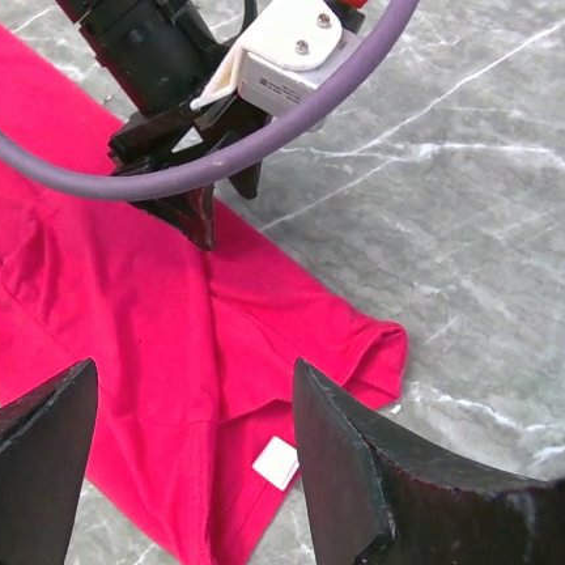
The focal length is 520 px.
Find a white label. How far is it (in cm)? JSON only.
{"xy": [276, 464], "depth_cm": 33.5}
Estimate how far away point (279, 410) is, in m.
0.342
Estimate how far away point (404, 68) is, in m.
0.387
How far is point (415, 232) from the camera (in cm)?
35.8
